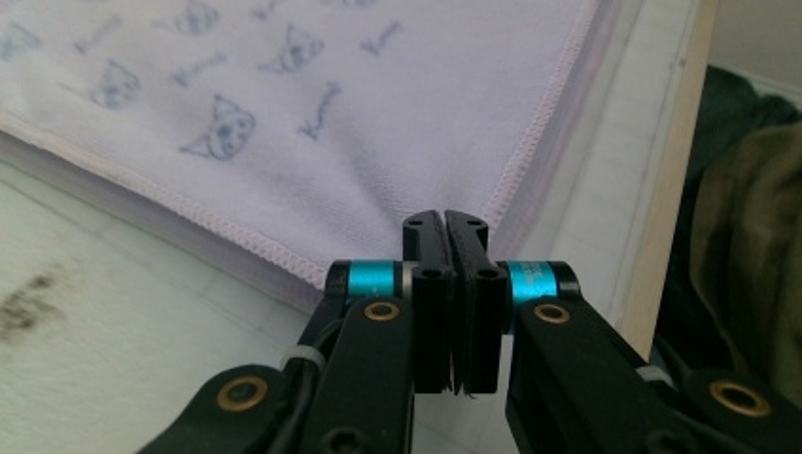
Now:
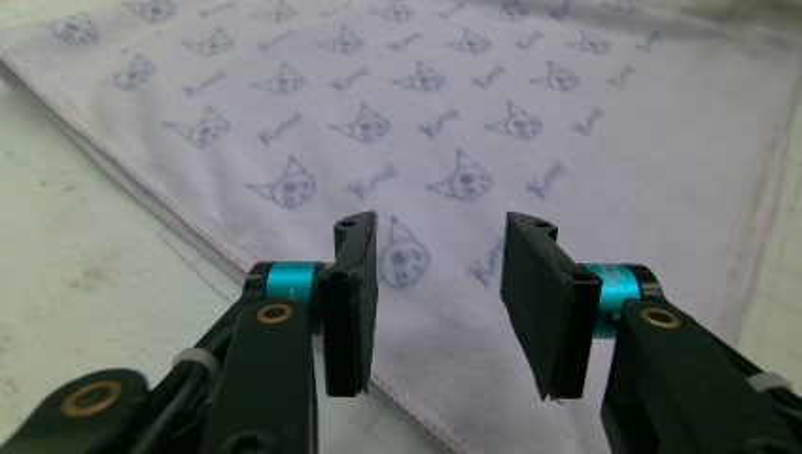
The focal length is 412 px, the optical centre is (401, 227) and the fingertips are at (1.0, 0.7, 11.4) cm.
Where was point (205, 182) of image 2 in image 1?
[16, 92]
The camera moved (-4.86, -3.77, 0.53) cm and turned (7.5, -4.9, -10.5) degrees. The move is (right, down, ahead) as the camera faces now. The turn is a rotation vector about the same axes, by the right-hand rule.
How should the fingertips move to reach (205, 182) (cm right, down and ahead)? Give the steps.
In image 1: (16, 92)
Lens distortion: small
With the camera's turn undone = (16, 92) rotated by (-7.5, 4.9, 10.5) degrees = (113, 99)
Shift in x = 113 − 205 = -92 px
Pixels from centre = 113 − 401 = -288 px
Depth = (focal length × move right − pixels from centre × move ahead) ÷ shift = (412 × (-4.86) − (-288) × 0.53) ÷ (-92) = (-2002.32 − (-152.64)) ÷ (-92) = -1849.68 ÷ (-92) = 20.1 cm
Right of the camera = (x − centre x) × depth ÷ focal length = (205 − 401) × 20.1 ÷ 412 = -9.6 cm
Down from the camera = (y − centre y) × depth ÷ focal length = (182 − 227) × 20.1 ÷ 412 = -2.2 cm
Offset = (right, down, depth) − fingertips = (-9.6, -2.2, 20.1) − (1.0, 0.7, 11.4) = (-10.6, -2.9, 8.7) cm
If I closed now, would that point be between the fingertips? no
